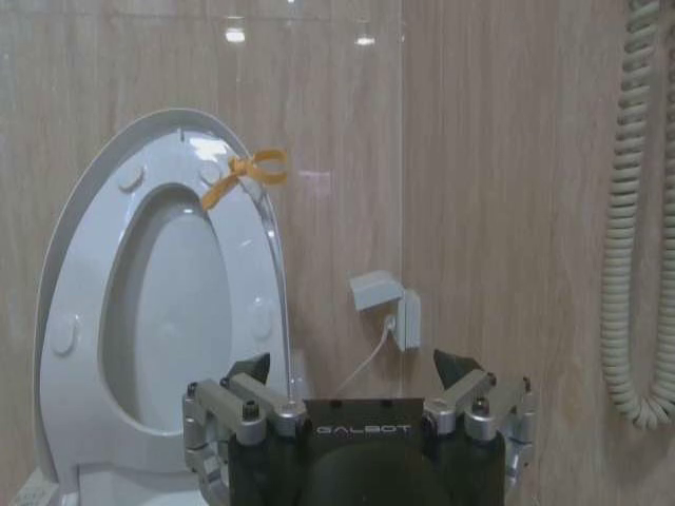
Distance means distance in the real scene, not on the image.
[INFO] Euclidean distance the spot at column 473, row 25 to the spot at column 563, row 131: 0.252 m
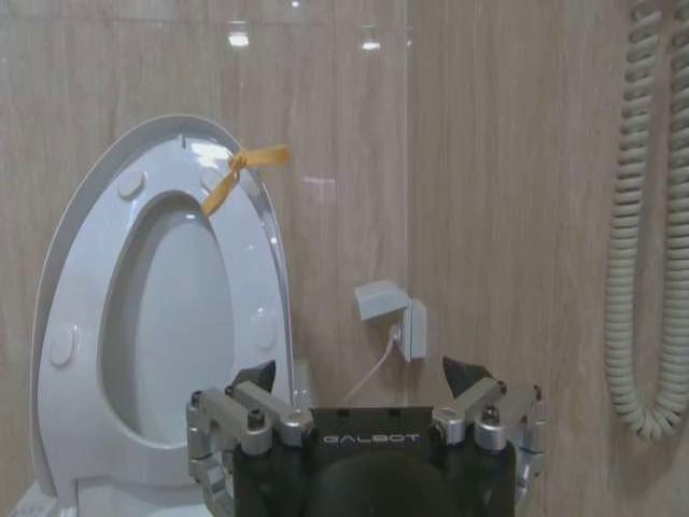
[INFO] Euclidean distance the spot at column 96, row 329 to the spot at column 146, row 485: 0.193 m
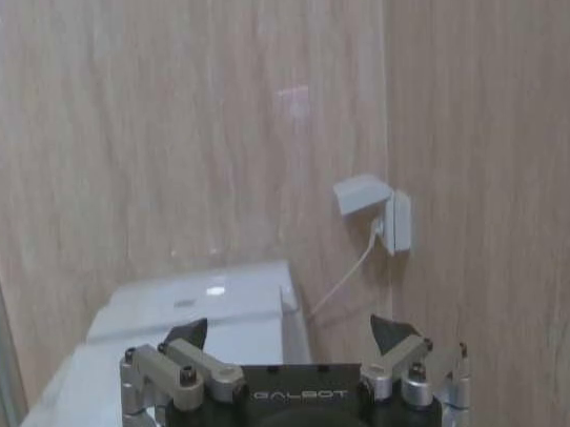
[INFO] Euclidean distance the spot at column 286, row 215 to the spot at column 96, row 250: 0.474 m
